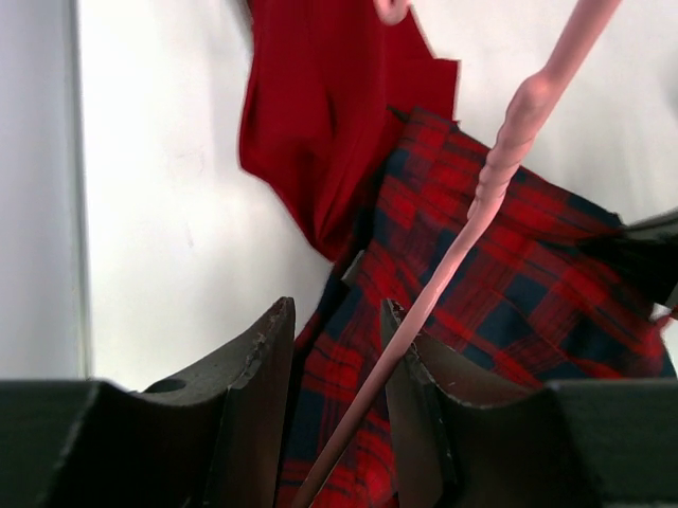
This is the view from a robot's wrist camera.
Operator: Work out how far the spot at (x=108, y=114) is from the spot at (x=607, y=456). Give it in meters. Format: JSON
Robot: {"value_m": 0.590}
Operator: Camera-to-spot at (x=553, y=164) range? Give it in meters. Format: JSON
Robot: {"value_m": 0.448}
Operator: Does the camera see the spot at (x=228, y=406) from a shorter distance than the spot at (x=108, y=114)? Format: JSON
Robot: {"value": true}
